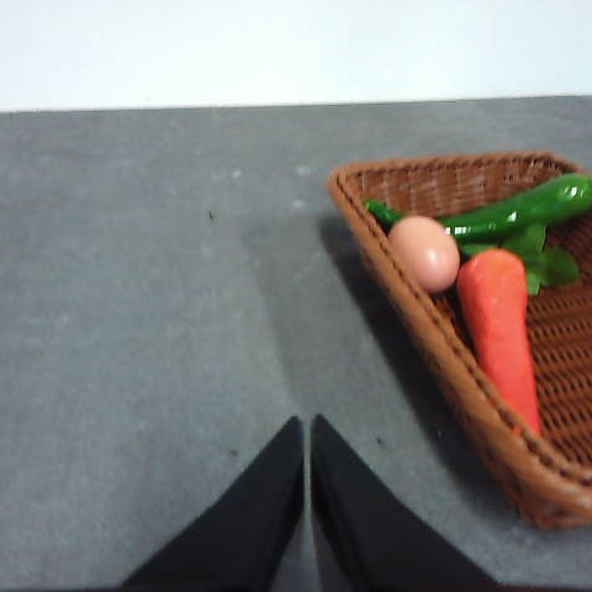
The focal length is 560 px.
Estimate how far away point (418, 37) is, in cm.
71.8
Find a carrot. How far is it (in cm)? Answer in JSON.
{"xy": [502, 331], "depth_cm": 30.1}
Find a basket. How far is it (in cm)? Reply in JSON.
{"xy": [447, 358], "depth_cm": 25.1}
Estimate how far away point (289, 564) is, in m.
0.24
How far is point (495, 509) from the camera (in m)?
0.26
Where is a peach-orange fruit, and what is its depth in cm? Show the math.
Position in the image: (422, 253)
Opposite edges: (400, 220), (453, 282)
Span in pixels = √((453 − 400)² + (282 − 220)²) = 82 px
True span ≈ 5.4 cm
Depth = focal length × true span / span in pixels = 560 × 5.4 / 82 = 36.9 cm
